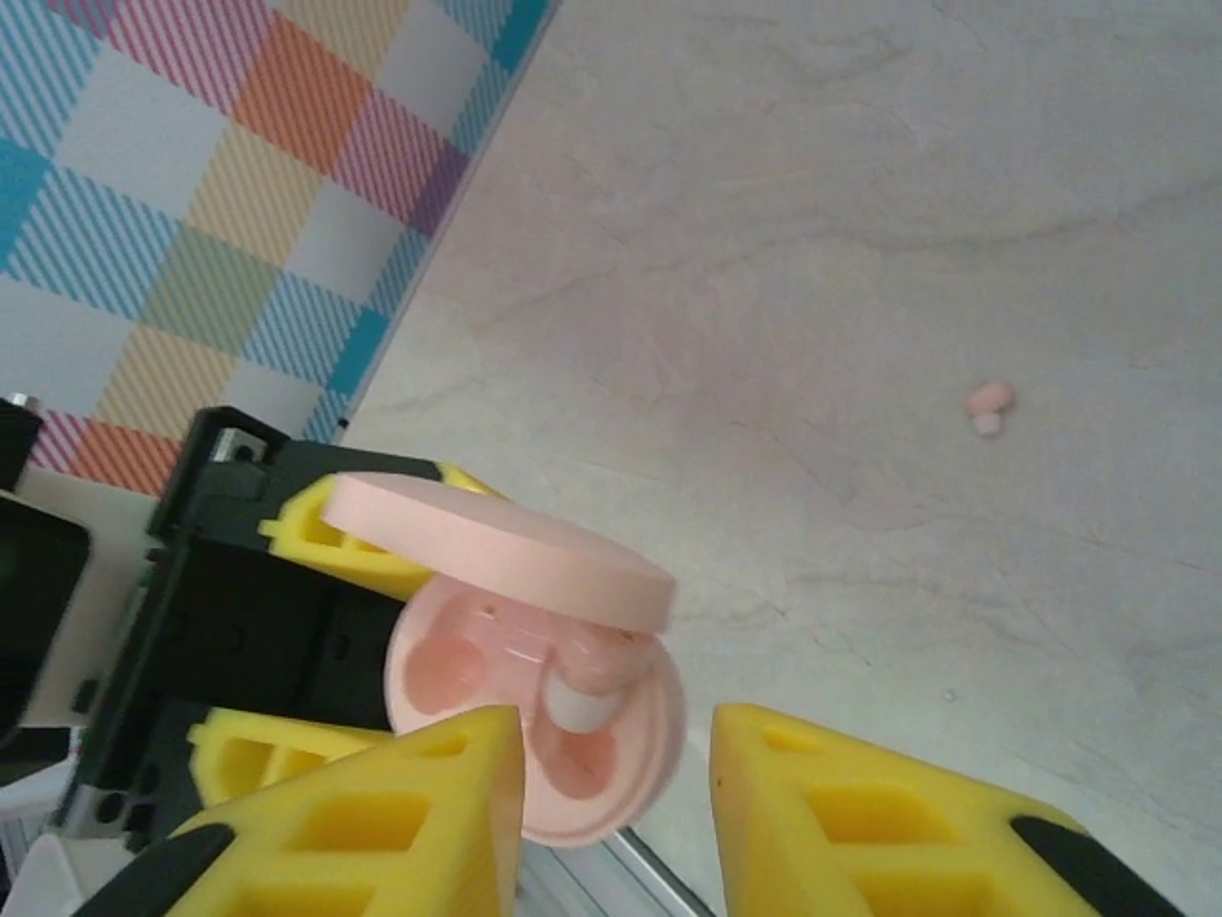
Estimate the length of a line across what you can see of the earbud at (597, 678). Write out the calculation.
Actual size ~ 1.3 cm
Edge pixels: (551, 663), (628, 689)
Size in pixels = sqrt((628 - 551)**2 + (689 - 663)**2) = 81 px
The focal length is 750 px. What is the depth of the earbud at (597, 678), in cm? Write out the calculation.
Depth = focal length * actual size / size in pixels = 750 * 1.3 / 81 = 12.0 cm
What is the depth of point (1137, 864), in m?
0.293
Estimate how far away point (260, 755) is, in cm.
14.7
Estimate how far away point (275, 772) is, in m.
0.140
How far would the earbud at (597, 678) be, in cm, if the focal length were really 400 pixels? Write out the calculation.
Depth = focal length * actual size / size in pixels = 400 * 1.3 / 81 = 6.4 cm
